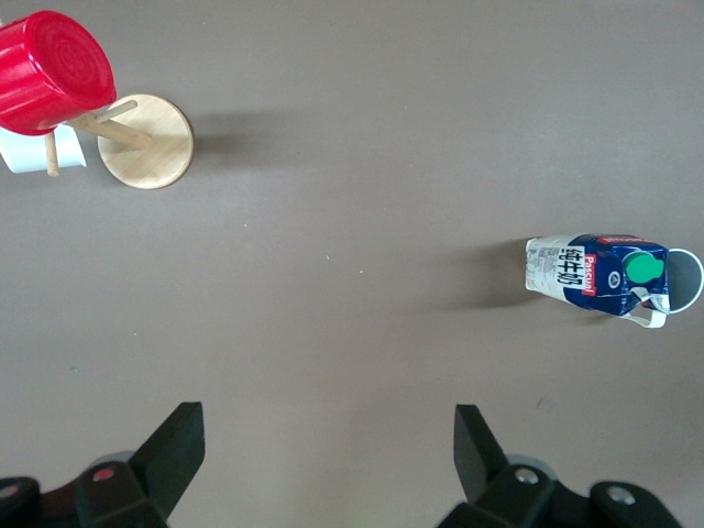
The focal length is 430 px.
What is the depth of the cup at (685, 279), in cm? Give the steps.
Real size ≈ 7.6 cm
Opposite edges: (685, 250), (685, 309)
Size in pixels = 309 - 250 = 59 px
Depth = focal length * real size / size in pixels = 430 * 7.6 / 59 = 55.4 cm
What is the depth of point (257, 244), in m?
0.609
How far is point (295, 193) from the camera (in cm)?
60.0
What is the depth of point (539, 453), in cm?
66.6
